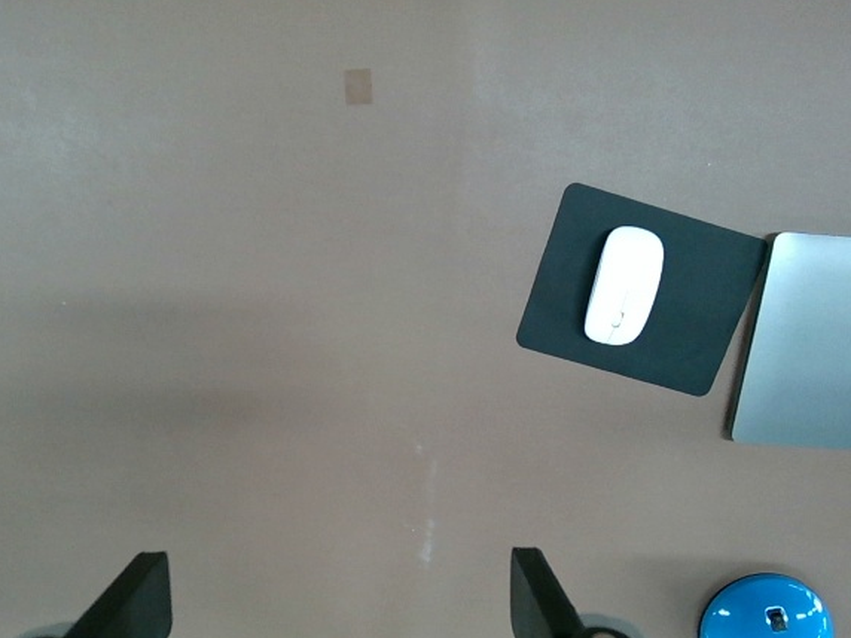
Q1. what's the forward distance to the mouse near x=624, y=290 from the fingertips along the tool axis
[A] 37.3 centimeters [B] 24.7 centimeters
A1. A

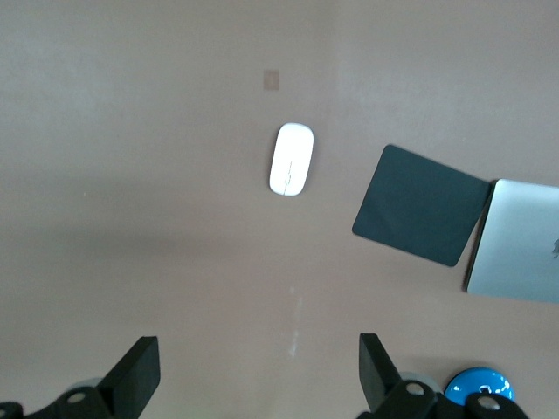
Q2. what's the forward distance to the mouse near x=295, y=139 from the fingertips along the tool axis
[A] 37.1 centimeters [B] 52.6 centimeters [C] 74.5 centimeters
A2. A

